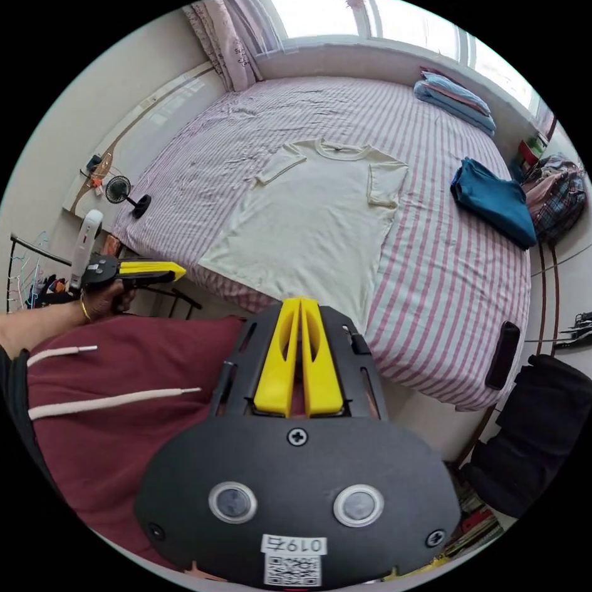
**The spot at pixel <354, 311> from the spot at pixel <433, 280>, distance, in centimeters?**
About 27.0 centimeters, straight-line.

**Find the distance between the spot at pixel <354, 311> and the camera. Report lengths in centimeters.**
It's roughly 47.3 centimeters from the lens.

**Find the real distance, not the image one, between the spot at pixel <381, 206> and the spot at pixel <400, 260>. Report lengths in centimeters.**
Best guess: 21.0 centimeters.

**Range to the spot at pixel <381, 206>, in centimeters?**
It's 52.5 centimeters away.

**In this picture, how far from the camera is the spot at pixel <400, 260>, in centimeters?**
About 47.9 centimeters from the camera.

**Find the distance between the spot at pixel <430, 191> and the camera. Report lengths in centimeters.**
Its depth is about 49.0 centimeters.

